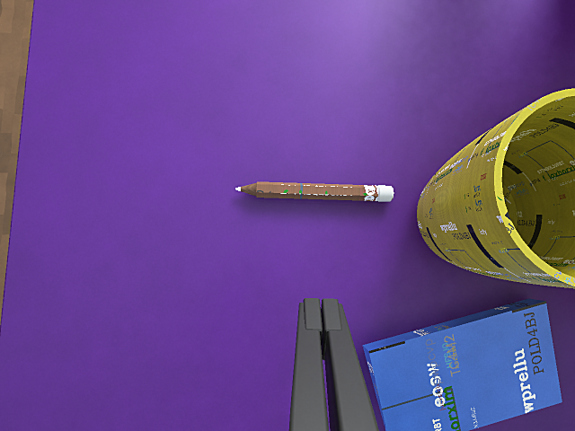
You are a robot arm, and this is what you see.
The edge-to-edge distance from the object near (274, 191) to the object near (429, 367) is 78 mm.
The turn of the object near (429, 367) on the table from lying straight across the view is 14°.
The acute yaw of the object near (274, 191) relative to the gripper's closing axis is 0°.
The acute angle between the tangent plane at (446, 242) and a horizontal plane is 85°.
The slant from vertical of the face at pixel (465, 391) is 77°.
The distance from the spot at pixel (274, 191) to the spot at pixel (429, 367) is 133 mm.
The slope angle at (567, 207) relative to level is 85°.
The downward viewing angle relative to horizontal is 83°.
